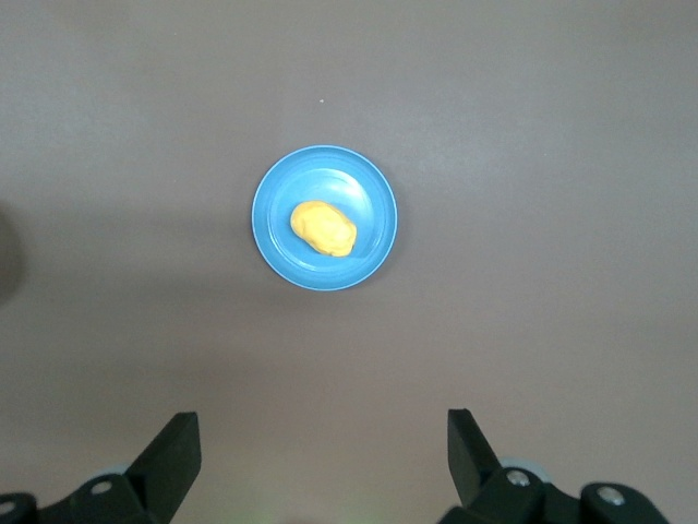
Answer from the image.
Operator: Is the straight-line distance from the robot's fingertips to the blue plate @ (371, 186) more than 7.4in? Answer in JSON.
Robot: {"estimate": true}
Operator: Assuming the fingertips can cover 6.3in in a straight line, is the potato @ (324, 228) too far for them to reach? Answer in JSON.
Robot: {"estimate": true}
